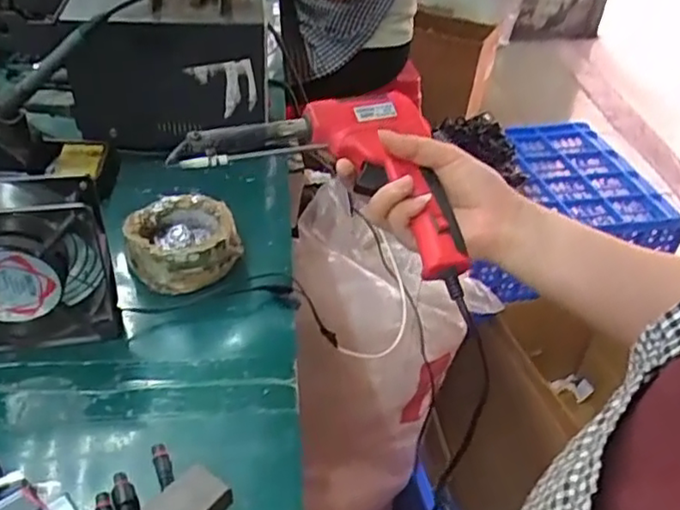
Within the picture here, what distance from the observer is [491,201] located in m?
0.463

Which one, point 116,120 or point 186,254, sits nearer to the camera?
point 186,254

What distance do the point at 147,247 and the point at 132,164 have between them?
18.3 centimetres

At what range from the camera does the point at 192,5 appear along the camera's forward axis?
24.96 inches

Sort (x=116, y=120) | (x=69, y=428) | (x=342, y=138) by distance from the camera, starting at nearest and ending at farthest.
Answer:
(x=69, y=428)
(x=342, y=138)
(x=116, y=120)

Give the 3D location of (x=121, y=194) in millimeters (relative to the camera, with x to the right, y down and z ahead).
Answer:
(-206, -57, 620)

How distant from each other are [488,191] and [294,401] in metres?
0.199

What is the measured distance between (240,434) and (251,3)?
0.429 m

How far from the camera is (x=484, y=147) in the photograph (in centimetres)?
120.4

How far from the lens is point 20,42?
1.986 feet

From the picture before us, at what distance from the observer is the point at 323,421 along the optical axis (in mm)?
791

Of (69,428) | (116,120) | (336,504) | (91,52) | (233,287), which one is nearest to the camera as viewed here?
(69,428)

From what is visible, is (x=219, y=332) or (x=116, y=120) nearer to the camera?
(x=219, y=332)

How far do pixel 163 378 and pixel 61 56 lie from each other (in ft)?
0.995

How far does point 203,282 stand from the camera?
52.5 cm

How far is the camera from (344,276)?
774 mm

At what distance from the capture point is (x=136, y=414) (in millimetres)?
432

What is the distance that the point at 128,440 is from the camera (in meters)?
0.414

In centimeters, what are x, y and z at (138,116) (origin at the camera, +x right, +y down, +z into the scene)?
(-19.3, -13.3, 63.0)

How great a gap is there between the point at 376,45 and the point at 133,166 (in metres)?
0.843

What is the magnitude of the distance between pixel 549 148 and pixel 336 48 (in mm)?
502

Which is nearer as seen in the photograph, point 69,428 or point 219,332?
point 69,428

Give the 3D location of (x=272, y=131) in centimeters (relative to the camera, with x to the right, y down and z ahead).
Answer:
(-4.7, -8.6, 46.0)
